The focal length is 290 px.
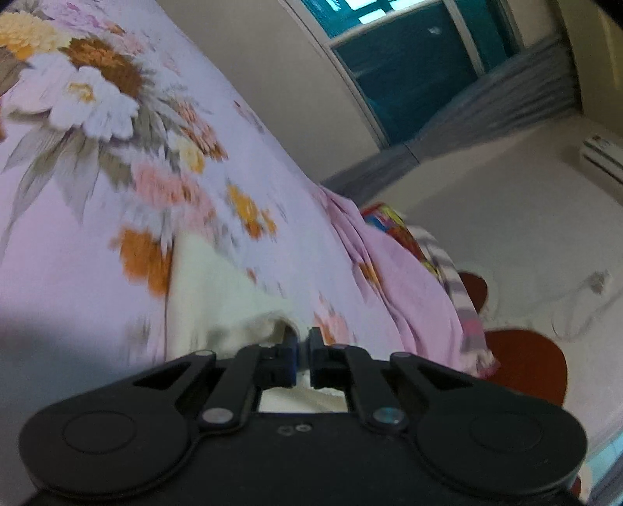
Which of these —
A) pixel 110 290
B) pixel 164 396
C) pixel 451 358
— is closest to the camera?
pixel 164 396

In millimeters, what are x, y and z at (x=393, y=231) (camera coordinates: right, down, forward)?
(287, -107, 915)

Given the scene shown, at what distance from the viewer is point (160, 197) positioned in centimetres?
21.0

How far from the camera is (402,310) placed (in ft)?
2.329

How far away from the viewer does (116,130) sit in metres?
0.188

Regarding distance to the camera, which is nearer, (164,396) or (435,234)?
(164,396)

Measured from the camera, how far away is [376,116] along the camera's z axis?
5.137ft

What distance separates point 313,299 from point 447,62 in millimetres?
1837

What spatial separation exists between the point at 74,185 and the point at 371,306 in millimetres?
637

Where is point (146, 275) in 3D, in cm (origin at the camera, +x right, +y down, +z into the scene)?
(-9.9, 0.7, 16.2)

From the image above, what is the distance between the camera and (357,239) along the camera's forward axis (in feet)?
2.716

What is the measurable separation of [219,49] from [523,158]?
6.699ft

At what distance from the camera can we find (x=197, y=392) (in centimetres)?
7.5

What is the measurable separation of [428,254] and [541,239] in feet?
2.831

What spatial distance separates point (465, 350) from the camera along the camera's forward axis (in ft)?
2.529

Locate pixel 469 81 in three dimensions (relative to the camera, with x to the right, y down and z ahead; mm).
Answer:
(1087, -1205, 1408)

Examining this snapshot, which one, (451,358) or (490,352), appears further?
(490,352)

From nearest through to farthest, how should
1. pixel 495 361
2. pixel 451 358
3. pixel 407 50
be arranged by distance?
pixel 451 358
pixel 495 361
pixel 407 50

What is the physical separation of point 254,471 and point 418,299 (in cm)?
75.1

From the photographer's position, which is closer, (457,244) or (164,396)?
(164,396)

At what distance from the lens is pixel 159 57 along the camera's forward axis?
0.337 meters

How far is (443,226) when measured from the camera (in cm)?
163.3

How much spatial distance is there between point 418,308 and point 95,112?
76.0cm
